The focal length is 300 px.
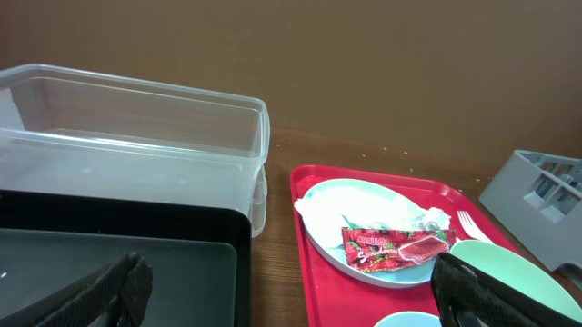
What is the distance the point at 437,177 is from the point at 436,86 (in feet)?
0.588

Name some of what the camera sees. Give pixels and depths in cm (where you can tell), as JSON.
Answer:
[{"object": "black tray", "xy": [119, 254]}, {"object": "wrapper", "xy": [391, 250], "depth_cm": 32.8}, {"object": "plate", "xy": [340, 260], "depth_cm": 32.1}]

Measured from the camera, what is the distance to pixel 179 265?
0.282m

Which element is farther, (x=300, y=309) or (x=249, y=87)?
(x=249, y=87)

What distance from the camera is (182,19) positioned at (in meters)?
0.498

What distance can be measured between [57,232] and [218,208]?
0.516 ft

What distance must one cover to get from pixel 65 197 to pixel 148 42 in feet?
1.134

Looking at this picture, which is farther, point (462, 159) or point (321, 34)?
point (462, 159)

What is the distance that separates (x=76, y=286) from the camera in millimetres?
69

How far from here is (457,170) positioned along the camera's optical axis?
0.610 meters

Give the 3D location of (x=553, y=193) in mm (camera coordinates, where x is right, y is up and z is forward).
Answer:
(361, -41, 403)

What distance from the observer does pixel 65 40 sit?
50.7cm

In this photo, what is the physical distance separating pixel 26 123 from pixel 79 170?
19.4 centimetres

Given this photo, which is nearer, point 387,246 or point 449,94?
point 387,246

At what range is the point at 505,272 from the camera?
0.327 metres

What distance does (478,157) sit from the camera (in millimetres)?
668

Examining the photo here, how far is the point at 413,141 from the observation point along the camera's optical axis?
639mm

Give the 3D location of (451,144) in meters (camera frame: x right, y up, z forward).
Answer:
(0.352, 0.043, 0.648)
